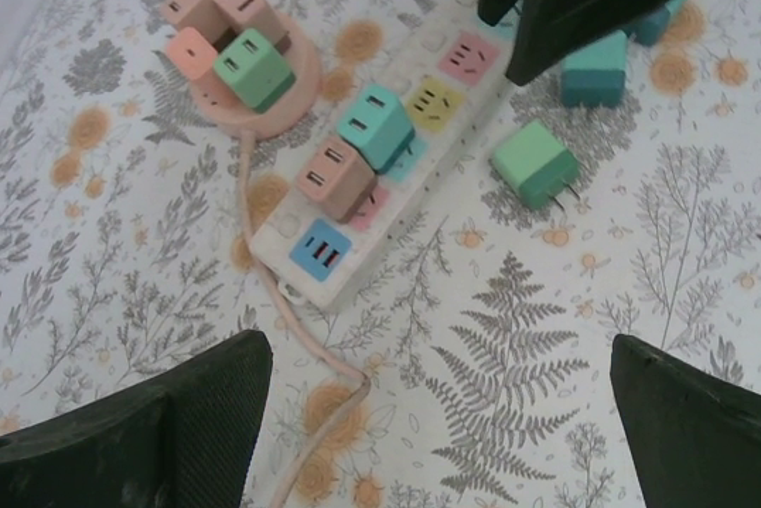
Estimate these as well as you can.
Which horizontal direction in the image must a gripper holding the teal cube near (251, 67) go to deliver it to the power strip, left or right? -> Right.
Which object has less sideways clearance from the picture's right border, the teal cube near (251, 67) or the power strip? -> The power strip.
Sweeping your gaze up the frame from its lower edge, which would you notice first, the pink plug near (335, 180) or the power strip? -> The pink plug.
